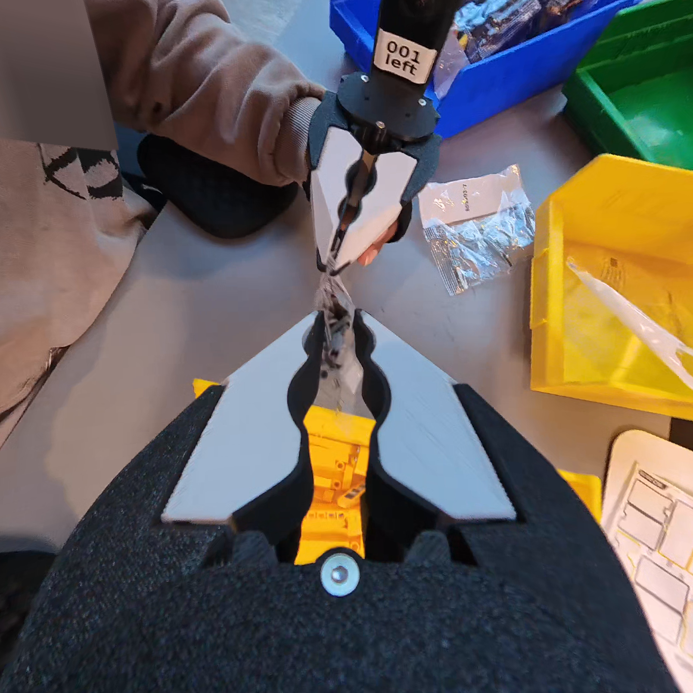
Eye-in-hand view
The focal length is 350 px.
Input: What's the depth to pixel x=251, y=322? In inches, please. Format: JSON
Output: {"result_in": 13.7}
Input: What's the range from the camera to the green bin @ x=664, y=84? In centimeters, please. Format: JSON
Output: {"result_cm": 48.8}
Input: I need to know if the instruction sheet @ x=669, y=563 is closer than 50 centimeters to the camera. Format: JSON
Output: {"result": true}
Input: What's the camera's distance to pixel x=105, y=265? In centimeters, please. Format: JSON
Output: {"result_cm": 32.3}
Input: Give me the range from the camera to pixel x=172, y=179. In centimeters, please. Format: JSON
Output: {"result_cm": 36.7}
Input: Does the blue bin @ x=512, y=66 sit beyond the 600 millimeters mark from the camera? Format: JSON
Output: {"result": false}
